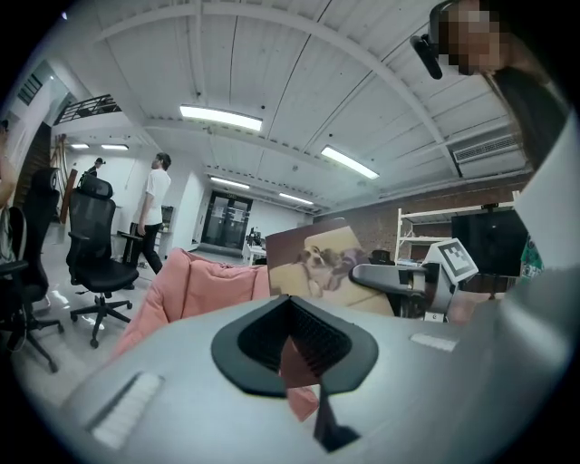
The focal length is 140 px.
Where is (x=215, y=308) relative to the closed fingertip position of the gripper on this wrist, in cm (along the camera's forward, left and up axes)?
(49.5, 39.7, -35.8)

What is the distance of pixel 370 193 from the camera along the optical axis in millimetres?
3578

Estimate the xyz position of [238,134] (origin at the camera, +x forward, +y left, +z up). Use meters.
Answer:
(2.288, 1.005, 1.889)

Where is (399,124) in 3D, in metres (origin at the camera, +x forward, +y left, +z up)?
(1.441, -1.679, 1.622)

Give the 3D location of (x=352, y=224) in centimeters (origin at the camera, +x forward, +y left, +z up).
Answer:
(430.1, -210.1, 19.1)

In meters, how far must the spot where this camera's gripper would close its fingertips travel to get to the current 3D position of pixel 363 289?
0.102

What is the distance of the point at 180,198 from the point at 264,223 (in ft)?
9.796

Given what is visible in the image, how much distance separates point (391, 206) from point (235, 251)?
5424 mm

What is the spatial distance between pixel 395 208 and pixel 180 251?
4213mm

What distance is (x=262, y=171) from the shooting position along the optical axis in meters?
3.912

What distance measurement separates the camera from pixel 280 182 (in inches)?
177.50

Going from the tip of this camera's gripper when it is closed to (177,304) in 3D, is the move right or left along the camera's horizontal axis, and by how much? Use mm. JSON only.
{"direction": "left", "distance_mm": 539}

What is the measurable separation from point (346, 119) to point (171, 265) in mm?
2664

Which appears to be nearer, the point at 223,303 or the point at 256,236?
the point at 223,303

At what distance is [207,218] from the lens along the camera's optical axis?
4.842 meters

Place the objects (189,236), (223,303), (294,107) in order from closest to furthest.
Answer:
(223,303) < (294,107) < (189,236)

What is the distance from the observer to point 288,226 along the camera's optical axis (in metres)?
5.384

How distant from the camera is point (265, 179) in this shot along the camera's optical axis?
14.598 ft

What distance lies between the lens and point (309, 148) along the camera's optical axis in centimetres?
258.8

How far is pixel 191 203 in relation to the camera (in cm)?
362.0

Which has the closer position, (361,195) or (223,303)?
(223,303)

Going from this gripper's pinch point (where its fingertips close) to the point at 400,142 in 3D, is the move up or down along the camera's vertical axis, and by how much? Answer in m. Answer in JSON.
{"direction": "up", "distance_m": 1.596}

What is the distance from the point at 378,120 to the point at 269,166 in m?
2.786

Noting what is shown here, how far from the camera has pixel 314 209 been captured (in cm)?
552.0

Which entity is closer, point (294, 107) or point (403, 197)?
point (294, 107)

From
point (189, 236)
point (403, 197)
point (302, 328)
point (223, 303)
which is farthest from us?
point (189, 236)

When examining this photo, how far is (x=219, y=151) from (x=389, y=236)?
4894mm
